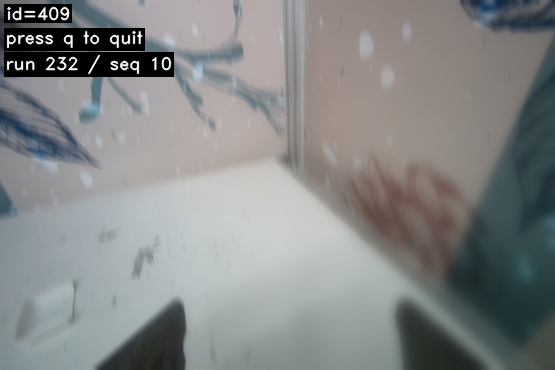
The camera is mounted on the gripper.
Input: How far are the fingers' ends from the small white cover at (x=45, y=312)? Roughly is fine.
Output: 30 centimetres.
